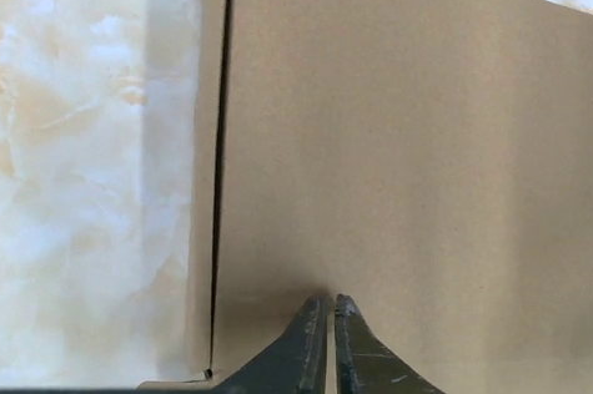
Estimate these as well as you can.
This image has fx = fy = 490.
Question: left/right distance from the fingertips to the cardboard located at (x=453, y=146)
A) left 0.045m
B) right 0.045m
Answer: B

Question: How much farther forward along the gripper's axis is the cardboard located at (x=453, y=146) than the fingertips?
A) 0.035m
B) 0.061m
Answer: B

